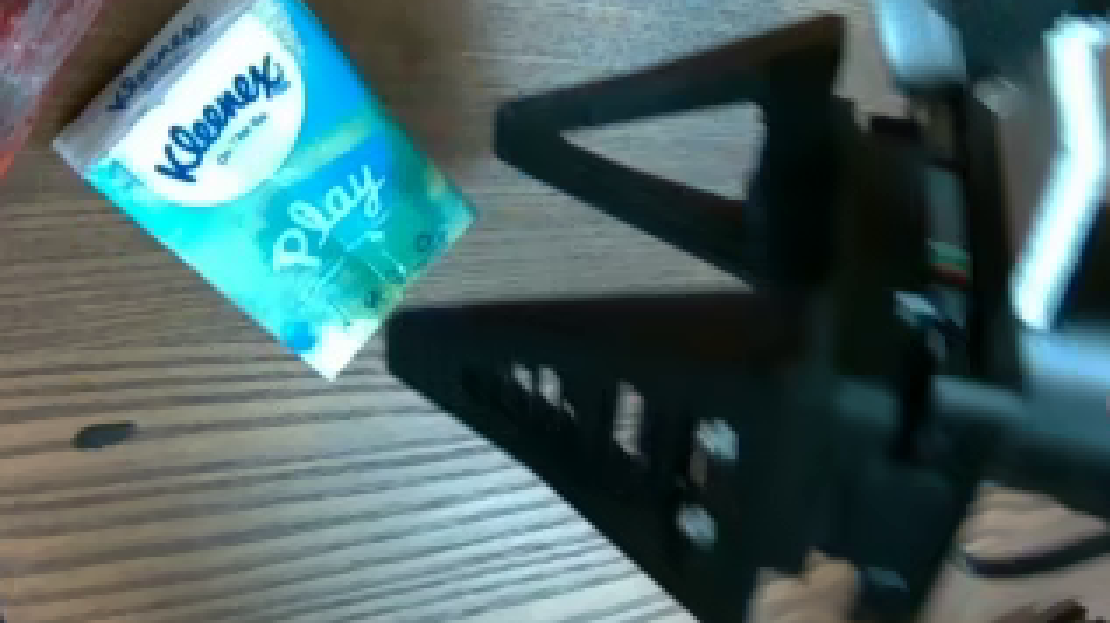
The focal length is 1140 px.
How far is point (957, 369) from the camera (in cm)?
16.7
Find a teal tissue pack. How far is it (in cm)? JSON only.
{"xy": [243, 148], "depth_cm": 21.1}
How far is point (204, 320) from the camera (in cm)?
25.3
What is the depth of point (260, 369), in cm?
26.7
